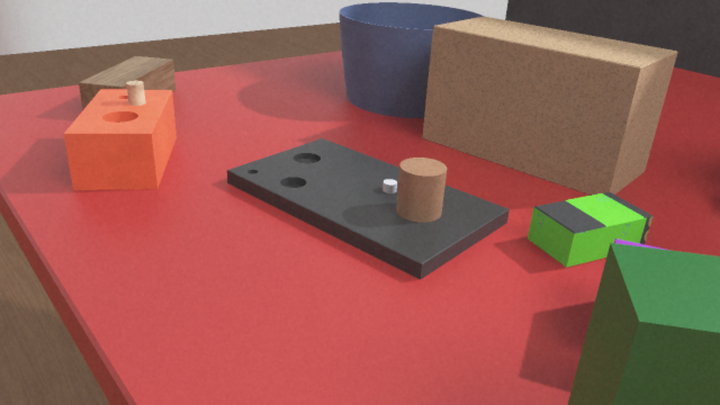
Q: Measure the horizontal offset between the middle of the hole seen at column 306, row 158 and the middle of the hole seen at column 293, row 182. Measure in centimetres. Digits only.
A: 4.4
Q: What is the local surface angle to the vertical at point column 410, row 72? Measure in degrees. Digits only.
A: 7
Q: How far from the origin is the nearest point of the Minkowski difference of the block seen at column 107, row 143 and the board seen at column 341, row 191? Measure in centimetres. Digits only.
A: 4.7
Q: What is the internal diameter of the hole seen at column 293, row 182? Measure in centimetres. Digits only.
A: 1.8
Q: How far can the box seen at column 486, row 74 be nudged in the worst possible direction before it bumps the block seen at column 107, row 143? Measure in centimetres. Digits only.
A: 20.8
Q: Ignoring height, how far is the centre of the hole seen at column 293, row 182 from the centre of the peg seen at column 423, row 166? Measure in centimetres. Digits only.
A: 9.0
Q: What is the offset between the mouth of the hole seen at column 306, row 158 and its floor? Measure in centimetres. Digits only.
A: 0.5
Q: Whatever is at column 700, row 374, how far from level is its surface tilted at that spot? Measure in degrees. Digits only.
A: 90
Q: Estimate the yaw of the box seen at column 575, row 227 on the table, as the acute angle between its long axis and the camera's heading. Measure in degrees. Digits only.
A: 64
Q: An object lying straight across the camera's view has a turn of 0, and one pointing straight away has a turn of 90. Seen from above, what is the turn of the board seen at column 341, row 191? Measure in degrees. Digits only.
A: 42
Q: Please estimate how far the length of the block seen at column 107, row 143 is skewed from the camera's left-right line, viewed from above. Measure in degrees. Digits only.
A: 82
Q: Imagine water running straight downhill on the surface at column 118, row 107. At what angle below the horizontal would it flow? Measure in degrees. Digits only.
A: 2
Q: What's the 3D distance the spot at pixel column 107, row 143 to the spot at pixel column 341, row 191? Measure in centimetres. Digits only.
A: 15.7
